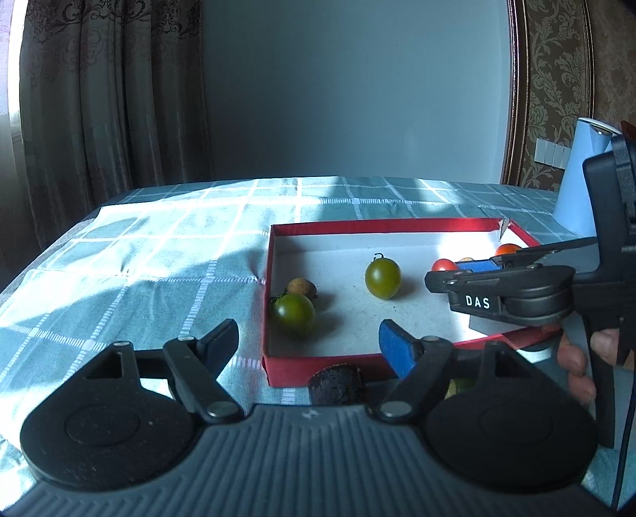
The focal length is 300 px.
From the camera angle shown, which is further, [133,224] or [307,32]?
[307,32]

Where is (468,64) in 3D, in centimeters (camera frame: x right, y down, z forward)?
(57.5, -68.2, 80.2)

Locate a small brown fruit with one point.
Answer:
(301,286)

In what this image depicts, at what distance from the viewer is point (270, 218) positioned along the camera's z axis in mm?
419

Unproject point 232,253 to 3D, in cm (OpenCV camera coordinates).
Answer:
(-8.8, 0.2, 32.9)

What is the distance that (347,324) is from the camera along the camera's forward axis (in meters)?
0.23

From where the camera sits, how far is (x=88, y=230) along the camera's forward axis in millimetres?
403

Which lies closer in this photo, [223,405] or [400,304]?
[223,405]

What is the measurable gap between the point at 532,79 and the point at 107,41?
4.440 feet

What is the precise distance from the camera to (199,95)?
107.3cm

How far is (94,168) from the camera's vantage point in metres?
0.65

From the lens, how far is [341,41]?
89.3 centimetres

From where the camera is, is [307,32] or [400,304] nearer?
[400,304]

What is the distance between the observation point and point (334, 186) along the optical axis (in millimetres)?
552

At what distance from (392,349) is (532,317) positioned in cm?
7.3

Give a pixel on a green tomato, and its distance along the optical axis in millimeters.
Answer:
(293,315), 207 millimeters

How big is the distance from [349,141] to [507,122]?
61.3 cm

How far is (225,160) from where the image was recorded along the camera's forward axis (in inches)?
48.27

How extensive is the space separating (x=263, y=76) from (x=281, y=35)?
19.1cm
